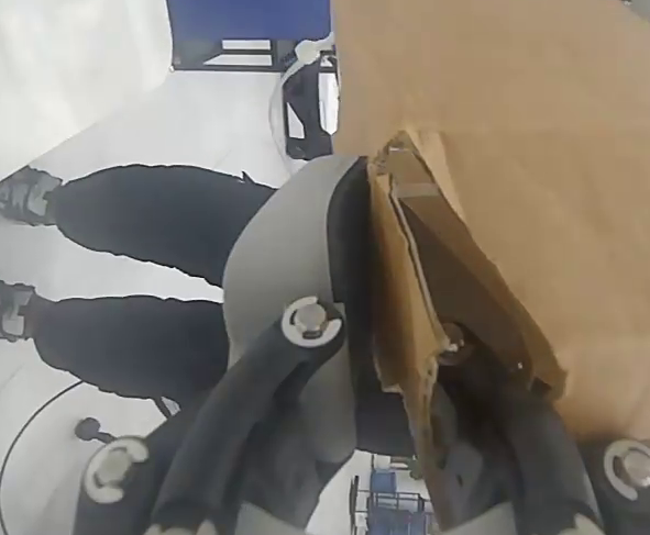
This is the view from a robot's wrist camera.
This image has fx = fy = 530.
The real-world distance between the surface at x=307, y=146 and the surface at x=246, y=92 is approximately 75 cm.
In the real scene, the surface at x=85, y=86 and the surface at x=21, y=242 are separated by 102 cm, point to point.
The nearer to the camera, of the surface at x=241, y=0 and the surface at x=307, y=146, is the surface at x=241, y=0.
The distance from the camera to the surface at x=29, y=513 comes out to 141 cm.
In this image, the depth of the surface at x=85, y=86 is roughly 43 cm.
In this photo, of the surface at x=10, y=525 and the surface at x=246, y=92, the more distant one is the surface at x=246, y=92.
